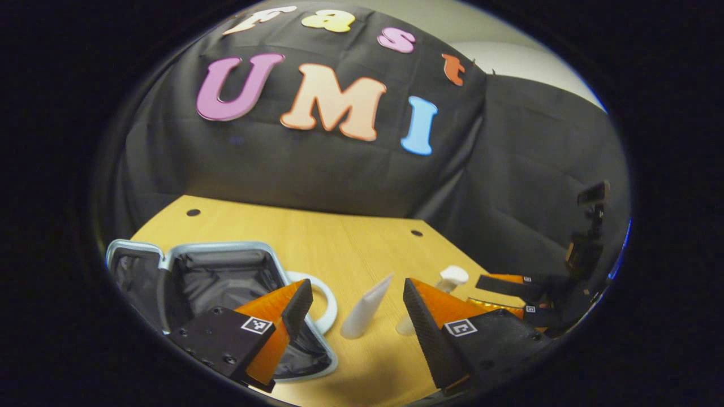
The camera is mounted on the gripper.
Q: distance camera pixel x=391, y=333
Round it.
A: 24 cm.
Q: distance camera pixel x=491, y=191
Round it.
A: 70 cm.
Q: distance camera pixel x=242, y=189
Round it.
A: 54 cm.
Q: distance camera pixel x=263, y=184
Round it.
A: 55 cm.
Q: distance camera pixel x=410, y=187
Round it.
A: 74 cm.
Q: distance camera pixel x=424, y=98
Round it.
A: 58 cm.
